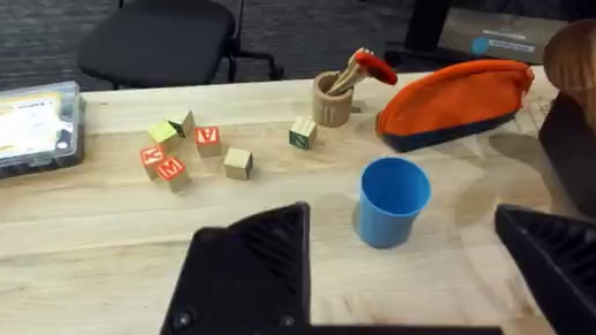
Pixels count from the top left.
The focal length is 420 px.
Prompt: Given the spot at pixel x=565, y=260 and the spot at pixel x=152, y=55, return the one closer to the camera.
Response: spot at pixel x=565, y=260

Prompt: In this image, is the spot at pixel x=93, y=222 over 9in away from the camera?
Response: yes

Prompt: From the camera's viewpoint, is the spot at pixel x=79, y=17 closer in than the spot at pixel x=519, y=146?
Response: no

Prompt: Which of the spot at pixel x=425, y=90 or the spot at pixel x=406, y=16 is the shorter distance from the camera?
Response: spot at pixel x=425, y=90

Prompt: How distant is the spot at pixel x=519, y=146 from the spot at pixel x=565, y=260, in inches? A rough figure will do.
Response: 21

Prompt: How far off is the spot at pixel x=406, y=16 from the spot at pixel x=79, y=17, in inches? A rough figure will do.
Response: 67

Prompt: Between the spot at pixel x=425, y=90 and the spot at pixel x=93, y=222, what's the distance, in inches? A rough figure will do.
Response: 18

